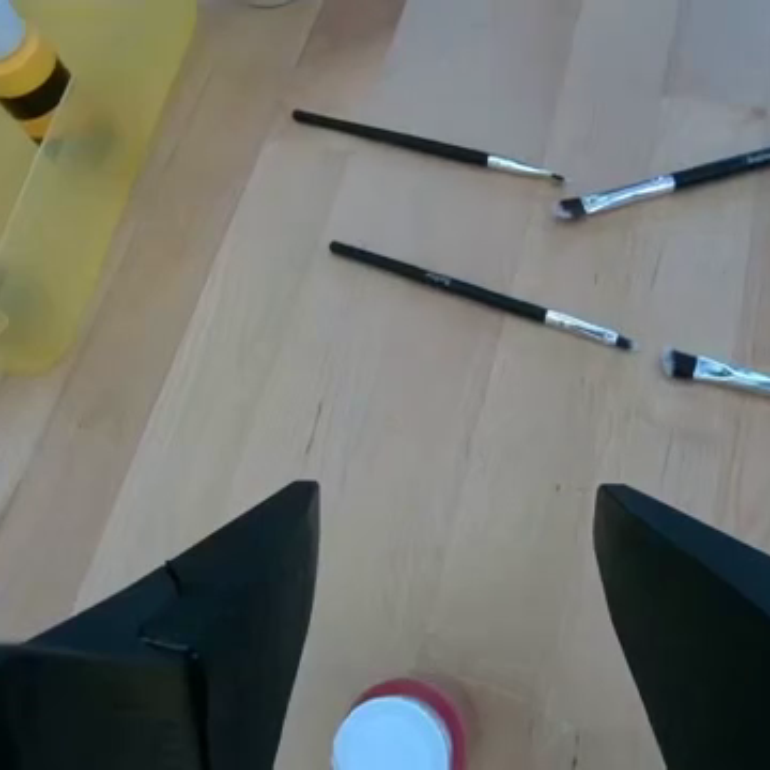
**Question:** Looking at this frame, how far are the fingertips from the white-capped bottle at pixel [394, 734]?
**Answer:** Distance from the claw tips to the white-capped bottle at pixel [394, 734] is estimated at 3.0 inches.

